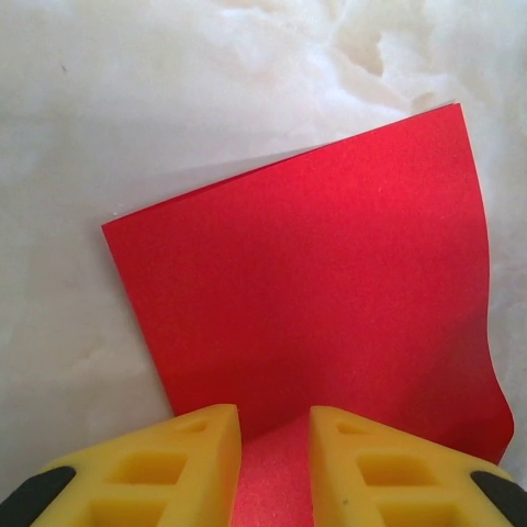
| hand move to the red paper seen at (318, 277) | 1.0 centimeters to the right, 2.6 centimeters up, 1.9 centimeters forward |
